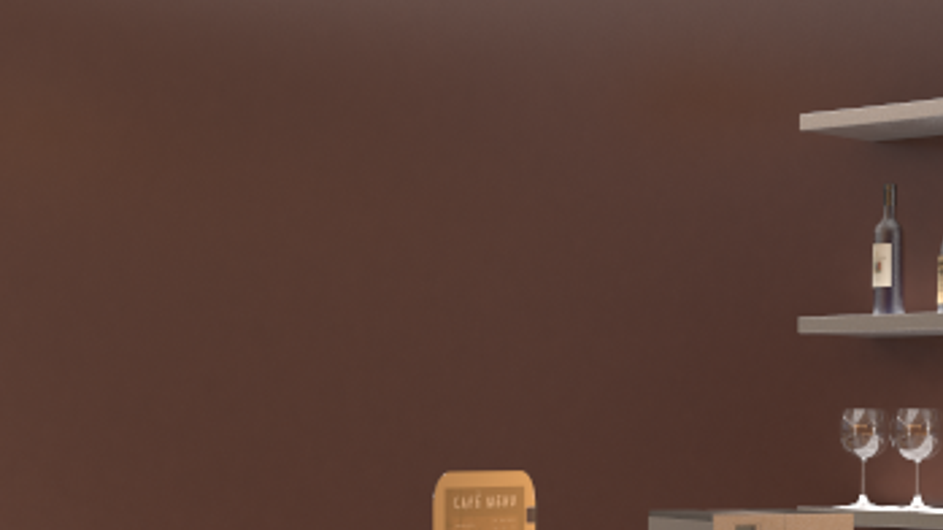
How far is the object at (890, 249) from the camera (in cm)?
530.1
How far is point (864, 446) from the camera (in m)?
5.325
